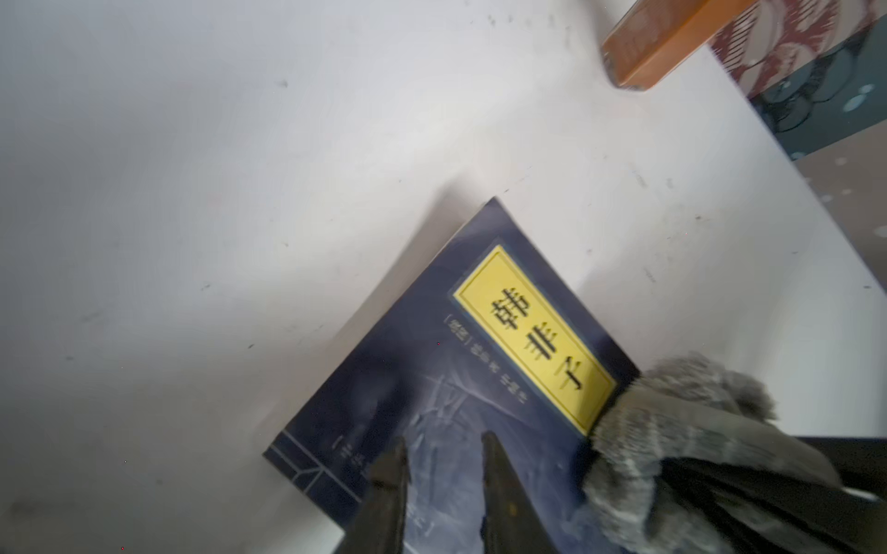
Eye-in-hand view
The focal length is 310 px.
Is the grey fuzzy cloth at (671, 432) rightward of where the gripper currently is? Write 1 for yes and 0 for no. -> 1
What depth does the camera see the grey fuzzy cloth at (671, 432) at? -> Its depth is about 123 millimeters.
